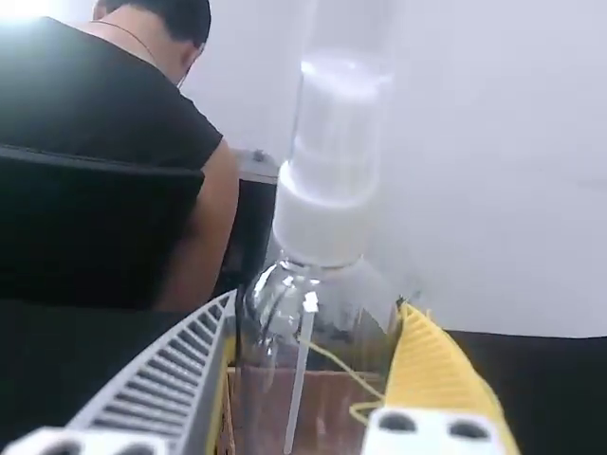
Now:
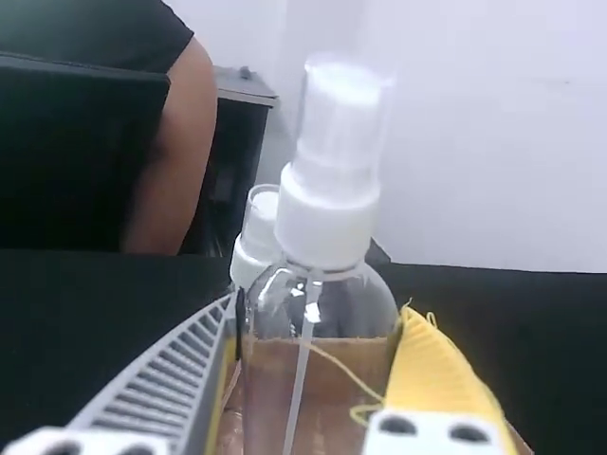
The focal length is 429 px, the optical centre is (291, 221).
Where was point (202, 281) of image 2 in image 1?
hidden
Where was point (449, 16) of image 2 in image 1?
[436, 114]
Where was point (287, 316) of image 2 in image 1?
moved
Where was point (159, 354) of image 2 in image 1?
on the gripper
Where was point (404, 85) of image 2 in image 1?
[400, 170]
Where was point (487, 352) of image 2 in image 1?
hidden
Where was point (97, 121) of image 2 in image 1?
[144, 207]
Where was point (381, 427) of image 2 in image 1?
on the gripper
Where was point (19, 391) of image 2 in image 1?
hidden
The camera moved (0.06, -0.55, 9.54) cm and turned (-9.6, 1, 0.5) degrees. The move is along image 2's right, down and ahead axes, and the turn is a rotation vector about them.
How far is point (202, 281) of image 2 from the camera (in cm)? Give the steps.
Same point in image 1: hidden, so can't triangulate
Estimated depth ~ 37.8 cm
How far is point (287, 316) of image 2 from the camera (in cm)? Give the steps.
Same point in image 1: it moved, so can't triangulate
Estimated depth ~ 10.6 cm
